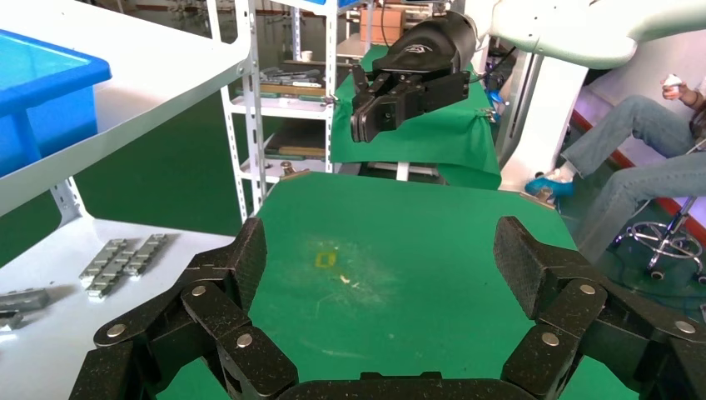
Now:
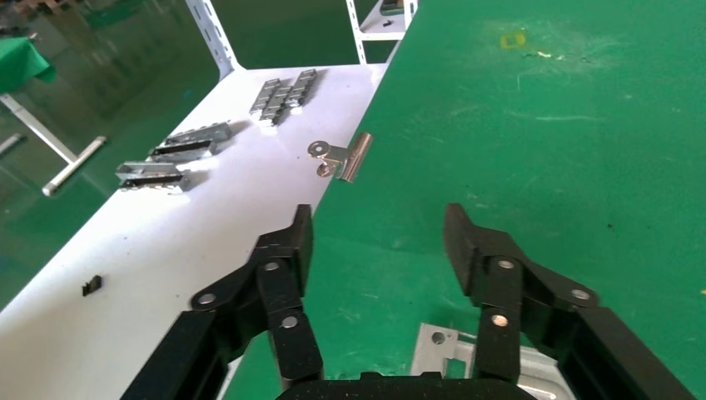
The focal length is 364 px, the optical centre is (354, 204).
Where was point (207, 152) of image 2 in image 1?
[7, 325]
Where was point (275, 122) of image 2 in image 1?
[104, 293]
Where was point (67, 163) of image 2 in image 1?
out of view
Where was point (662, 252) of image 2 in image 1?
out of view
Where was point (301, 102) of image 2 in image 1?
[141, 272]
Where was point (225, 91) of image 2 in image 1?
[60, 243]
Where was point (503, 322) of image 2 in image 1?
on the gripper
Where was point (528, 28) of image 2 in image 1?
[339, 249]
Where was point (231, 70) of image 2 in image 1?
[77, 216]
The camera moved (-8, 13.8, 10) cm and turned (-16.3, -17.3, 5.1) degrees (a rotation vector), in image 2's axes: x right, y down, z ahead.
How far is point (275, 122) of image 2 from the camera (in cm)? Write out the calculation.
Match in image 1: (104, 293)
Lens distortion: small
Corrected for the turn = (104, 293) rotated by (16.3, 17.3, -5.1) degrees = (250, 196)
Shift in y = 196 - 122 = 74 px
Pixels from centre = 196 - 204 = -8 px
Depth = (focal length * move down - pixels from centre * move ahead) / shift = (364 * 13.8 - (-8) * 10) / 74 = (5023.2 - (-80)) / 74 = 5103.2 / 74 = 69.0 cm
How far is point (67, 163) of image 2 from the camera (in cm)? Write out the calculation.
Match in image 1: out of view, so can't triangulate
Depth: about 225.2 cm
